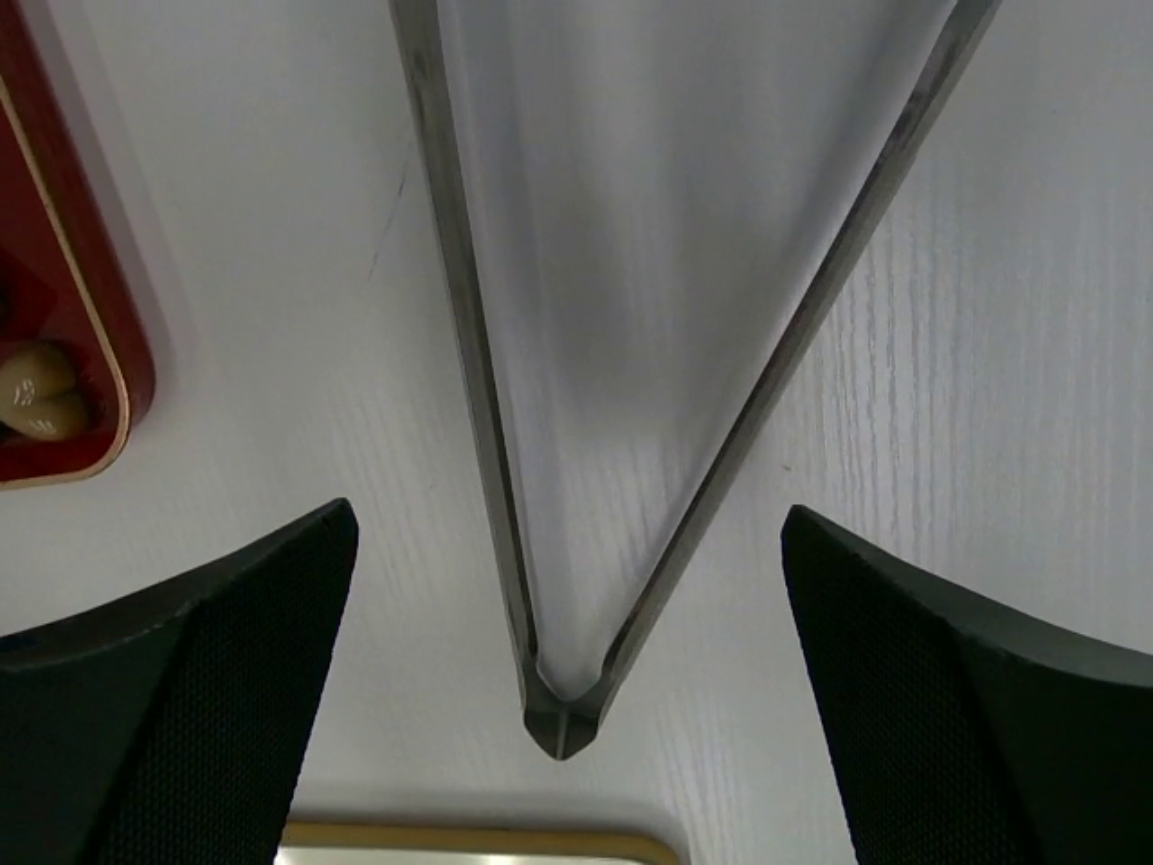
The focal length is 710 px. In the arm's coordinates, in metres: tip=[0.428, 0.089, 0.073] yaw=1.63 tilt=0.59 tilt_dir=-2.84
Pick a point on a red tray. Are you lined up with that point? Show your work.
Red tray: pixel (69, 244)
Where the gripper would land: (599, 439)
Offset right in the picture ≈ -0.134 m
Offset up in the picture ≈ 0.053 m
Picture right, in the arm's axes = (cos(yaw), sin(yaw)) = (cos(1.63), sin(1.63)) = (-0.059, 0.998)
Picture up, in the arm's axes = (-sin(yaw), cos(yaw)) = (-0.998, -0.059)
Move = offset right · picture right + offset up · picture up = -0.134 · (-0.059, 0.998) + 0.053 · (-0.998, -0.059) = (-0.045, -0.137) m
Goal = tip + move = (0.428, 0.089) + (-0.045, -0.137) = (0.383, -0.048) m
Distance to move = √((-0.045)² + (-0.137)²) = 0.144 m
Lined up (within 0.02 m)? 0.144 ≥ 0.02, so no
